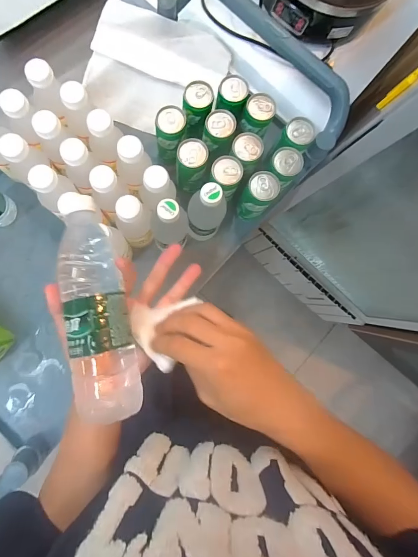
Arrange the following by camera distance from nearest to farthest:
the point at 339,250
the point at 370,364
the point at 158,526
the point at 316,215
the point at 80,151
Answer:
1. the point at 158,526
2. the point at 80,151
3. the point at 316,215
4. the point at 339,250
5. the point at 370,364

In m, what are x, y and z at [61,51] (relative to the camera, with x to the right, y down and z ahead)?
(-0.727, -1.118, 1.445)

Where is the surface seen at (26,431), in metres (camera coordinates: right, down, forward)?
(-0.347, 0.285, 0.628)

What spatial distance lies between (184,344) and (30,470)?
0.441 meters

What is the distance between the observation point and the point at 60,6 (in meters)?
1.338

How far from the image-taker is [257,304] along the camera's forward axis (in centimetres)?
157.2

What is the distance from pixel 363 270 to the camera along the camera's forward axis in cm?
112.1

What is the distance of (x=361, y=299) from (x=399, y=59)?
2.546 ft

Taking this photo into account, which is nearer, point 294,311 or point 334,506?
point 334,506

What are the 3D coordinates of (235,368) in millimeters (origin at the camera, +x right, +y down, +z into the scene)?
(22, 77, 302)

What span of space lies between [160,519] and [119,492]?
0.056 meters

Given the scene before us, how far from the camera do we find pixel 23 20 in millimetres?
1295

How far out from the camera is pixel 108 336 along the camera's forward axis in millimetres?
314

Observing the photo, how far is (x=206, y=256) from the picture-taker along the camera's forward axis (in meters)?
0.688

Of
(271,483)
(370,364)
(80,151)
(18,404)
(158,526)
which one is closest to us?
(158,526)

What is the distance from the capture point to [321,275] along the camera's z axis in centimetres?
123.3

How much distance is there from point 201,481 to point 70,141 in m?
0.468

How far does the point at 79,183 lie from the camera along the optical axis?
57.1 centimetres

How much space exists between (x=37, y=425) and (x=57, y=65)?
1643 millimetres

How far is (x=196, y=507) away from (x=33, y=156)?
0.559 metres

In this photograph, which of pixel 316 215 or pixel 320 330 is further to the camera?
pixel 320 330

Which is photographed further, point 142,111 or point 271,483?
point 142,111

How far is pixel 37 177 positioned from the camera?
0.463 m
